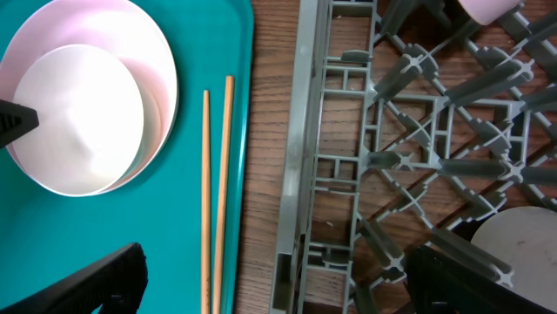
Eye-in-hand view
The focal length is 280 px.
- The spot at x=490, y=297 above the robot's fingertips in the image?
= no
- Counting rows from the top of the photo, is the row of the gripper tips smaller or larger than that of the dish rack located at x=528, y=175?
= larger
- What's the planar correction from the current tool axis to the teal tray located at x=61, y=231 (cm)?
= left: 21 and down: 11
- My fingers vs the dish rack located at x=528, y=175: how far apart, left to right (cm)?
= right: 18
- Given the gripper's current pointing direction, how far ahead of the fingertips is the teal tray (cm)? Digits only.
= 15
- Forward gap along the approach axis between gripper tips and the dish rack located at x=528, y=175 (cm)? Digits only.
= 11
